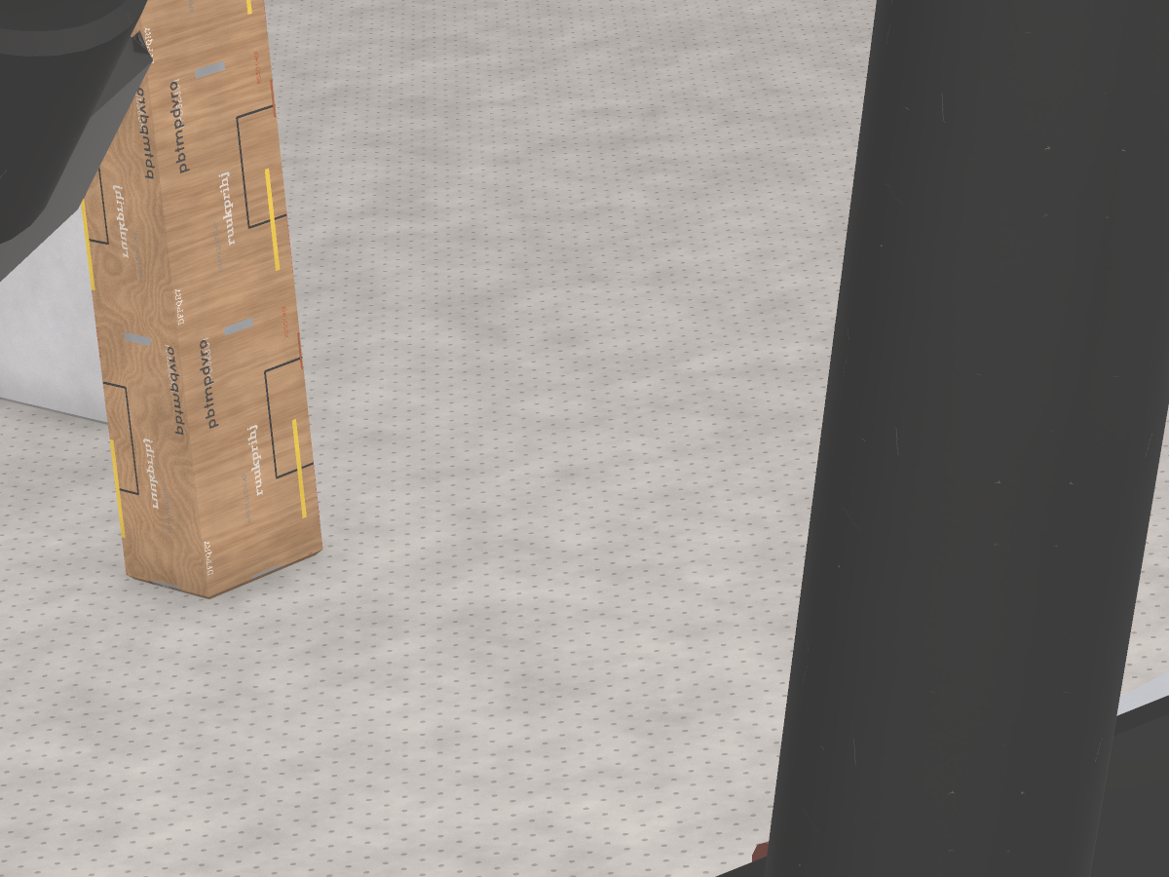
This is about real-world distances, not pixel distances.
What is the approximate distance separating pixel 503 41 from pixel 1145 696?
139.85 inches

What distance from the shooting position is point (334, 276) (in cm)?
406.2

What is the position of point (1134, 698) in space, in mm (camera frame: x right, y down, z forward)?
(165, 78, 1362)

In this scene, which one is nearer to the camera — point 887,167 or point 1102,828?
point 887,167

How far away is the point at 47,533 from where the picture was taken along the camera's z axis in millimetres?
3457

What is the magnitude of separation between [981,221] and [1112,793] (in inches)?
16.86

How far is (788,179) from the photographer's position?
4.244m

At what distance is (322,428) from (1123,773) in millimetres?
2640

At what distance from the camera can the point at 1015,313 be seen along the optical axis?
2.046 feet

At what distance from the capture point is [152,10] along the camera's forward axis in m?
3.153

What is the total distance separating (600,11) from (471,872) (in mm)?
2304

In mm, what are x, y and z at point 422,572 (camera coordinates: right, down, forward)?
(-118, 97, 3305)

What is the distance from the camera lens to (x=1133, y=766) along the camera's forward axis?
1.031 m

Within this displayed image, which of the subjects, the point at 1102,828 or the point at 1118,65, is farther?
the point at 1102,828

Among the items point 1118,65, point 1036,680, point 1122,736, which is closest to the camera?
point 1118,65

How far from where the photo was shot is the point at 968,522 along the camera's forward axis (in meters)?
0.639

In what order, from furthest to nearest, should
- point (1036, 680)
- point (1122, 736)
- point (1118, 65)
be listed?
point (1122, 736), point (1036, 680), point (1118, 65)

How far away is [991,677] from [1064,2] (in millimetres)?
104

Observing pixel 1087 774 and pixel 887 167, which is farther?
pixel 1087 774

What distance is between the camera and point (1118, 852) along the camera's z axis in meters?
1.033

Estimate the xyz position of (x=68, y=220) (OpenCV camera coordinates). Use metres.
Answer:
(-0.414, -0.175, 3.655)

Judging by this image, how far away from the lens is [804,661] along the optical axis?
26.39 inches

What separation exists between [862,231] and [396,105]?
13.192ft
